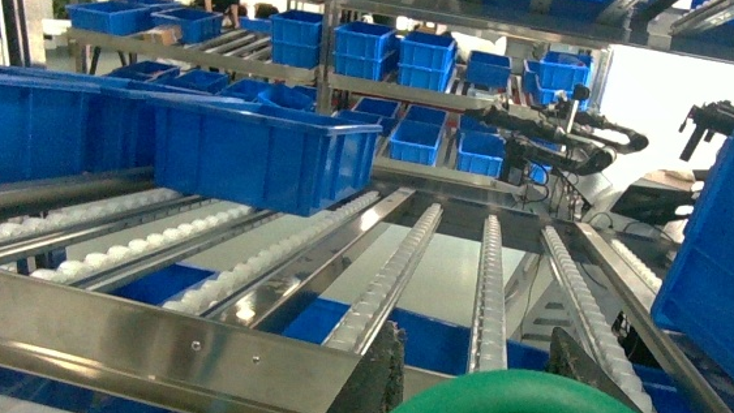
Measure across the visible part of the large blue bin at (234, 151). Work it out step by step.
Actual size ≈ 45.3 cm
Edge pixels: (155, 138), (371, 174)
Apparent size = √((371 − 155)² + (174 − 138)²) = 219 px
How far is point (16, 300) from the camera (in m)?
0.457
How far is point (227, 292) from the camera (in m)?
0.566
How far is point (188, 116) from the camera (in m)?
0.900
